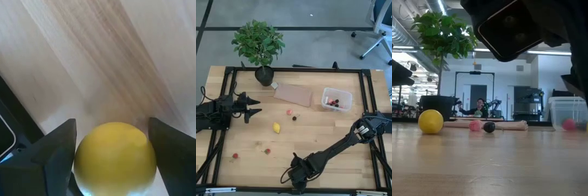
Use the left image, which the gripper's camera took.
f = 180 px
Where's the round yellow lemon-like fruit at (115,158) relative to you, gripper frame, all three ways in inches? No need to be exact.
0 inches to the left, then 0 inches down, then 1 inch back
